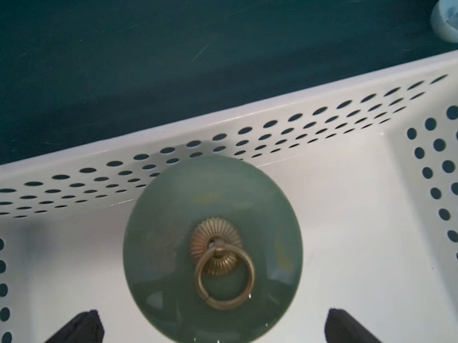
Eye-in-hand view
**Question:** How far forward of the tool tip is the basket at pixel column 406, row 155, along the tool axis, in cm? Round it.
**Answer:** Close to 11 centimetres.

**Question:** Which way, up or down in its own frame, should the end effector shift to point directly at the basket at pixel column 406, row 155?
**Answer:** Shift up.

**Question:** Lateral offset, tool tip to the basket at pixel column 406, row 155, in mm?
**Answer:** Maybe 149 millimetres right.

